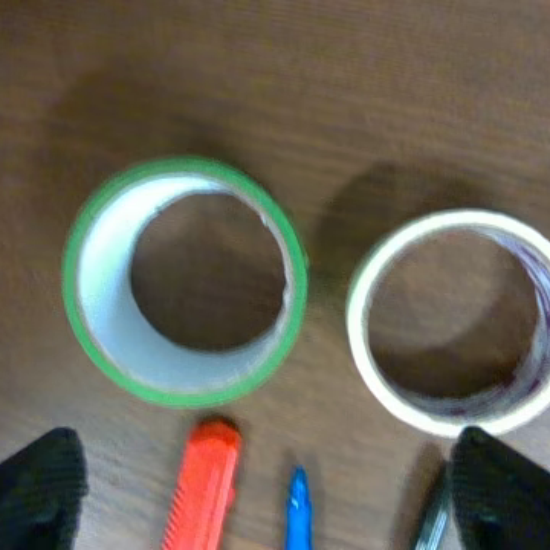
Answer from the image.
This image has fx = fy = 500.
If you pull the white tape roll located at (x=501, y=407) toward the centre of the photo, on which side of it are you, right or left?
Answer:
left
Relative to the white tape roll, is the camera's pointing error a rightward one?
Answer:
no
